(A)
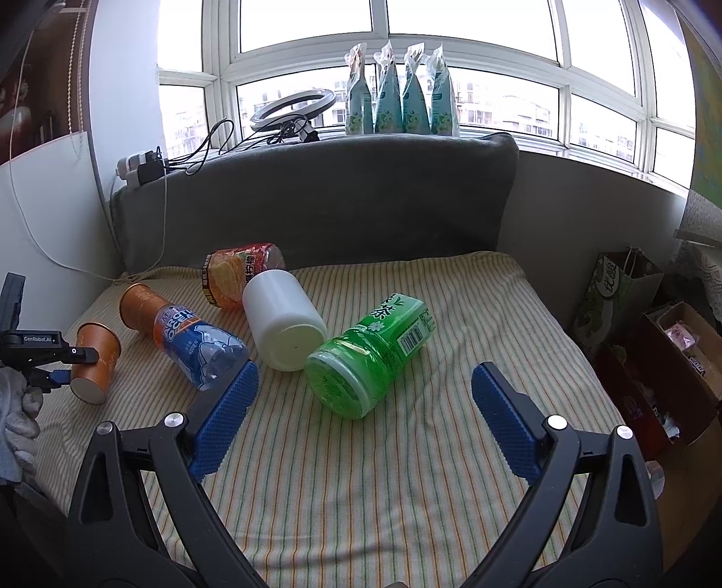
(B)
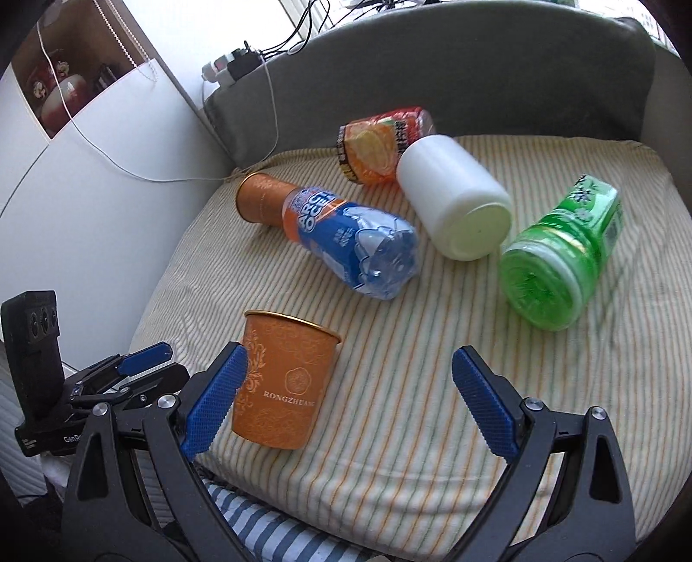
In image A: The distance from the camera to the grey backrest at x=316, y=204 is 43.1 centimeters.
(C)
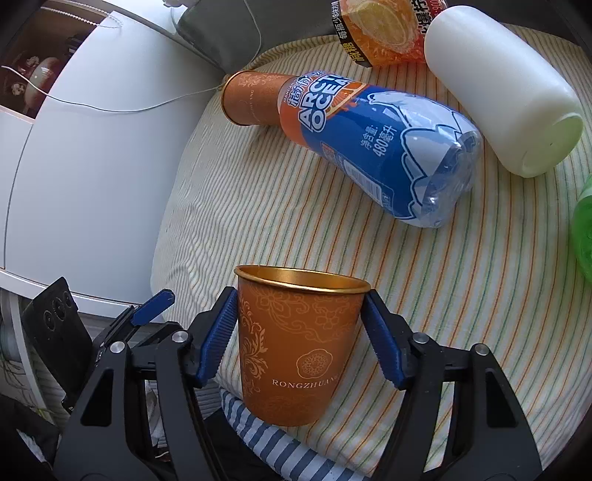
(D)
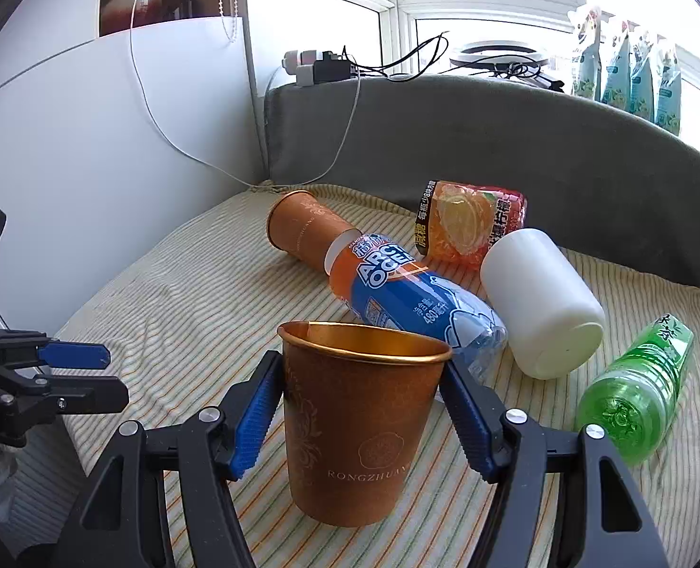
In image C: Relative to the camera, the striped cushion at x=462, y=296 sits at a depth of 9.6 centimeters.
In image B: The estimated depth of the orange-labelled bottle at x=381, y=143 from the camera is 24.0 centimeters.
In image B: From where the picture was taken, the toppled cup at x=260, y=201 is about 29.7 centimeters away.
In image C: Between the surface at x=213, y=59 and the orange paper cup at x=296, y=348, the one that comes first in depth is the orange paper cup at x=296, y=348.
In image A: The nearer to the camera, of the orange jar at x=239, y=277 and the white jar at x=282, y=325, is the white jar.
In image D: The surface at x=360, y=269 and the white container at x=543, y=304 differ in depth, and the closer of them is the white container at x=543, y=304.
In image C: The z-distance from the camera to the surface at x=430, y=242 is 11.5 centimeters.
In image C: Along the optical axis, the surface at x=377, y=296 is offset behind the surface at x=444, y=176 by 3.0 centimeters.
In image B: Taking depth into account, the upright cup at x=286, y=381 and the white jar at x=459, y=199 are 15.8 centimeters apart.
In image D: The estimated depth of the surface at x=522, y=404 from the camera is 15.6 centimeters.
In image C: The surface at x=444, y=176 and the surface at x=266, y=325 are 9.4 centimeters apart.
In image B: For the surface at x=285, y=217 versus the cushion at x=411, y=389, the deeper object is the surface at x=285, y=217.
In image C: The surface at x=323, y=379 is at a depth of 9.2 centimeters.
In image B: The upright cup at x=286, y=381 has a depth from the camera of 14.9 centimeters.
